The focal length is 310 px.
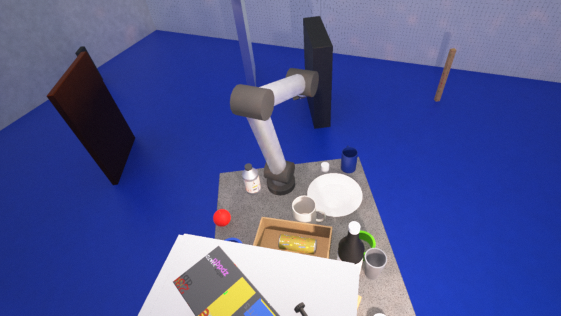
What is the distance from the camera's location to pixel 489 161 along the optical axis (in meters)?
2.269

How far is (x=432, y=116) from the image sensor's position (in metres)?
2.664

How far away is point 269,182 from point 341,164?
1.061ft

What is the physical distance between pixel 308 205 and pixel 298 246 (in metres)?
0.168

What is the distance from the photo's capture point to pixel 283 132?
2.696 metres

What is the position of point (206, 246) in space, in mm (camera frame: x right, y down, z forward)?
(-110, 131, 461)

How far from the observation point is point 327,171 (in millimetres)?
1377

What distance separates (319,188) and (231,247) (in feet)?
2.900

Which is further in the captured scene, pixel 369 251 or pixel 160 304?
pixel 369 251

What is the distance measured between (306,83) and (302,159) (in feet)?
4.495

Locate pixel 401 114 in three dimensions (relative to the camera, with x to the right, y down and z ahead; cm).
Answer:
(105.4, -38.1, 272.4)

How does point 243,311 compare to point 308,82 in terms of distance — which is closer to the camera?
point 243,311

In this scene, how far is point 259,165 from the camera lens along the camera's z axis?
2446mm

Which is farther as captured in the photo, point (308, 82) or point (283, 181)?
point (283, 181)

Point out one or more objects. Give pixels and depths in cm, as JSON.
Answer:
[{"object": "mug", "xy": [349, 162], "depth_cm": 131.2}, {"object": "cup", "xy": [375, 261], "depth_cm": 103.1}, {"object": "bottle", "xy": [251, 180], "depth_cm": 125.5}]

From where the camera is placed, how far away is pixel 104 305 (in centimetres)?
179.0

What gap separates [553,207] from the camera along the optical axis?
196.3cm

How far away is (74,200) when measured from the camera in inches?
93.10
